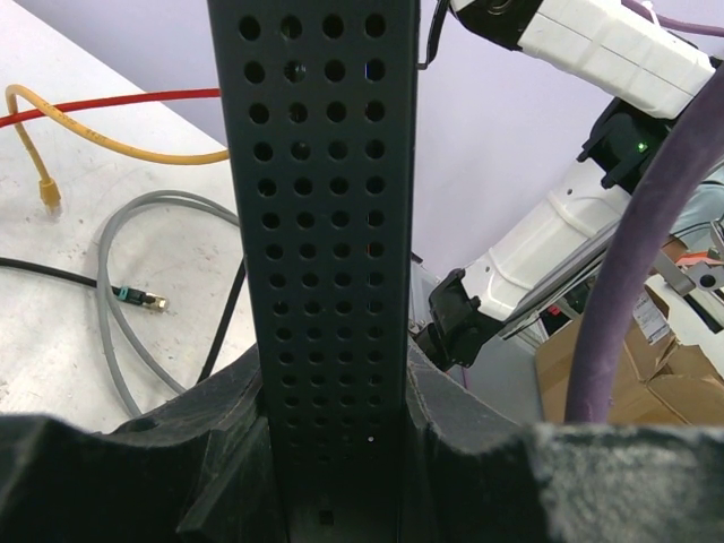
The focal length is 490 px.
How far into the scene is the point at (485,275), counting from the camera in millimeters? A rough figure will do.

about 556 millimetres

Please determine whether the point at (459,163) is closer to the camera than the point at (44,309).

no

Can you estimate how far the point at (476,109) is from the point at (44,309) in millimeters? A rough figure will do.

about 635 millimetres

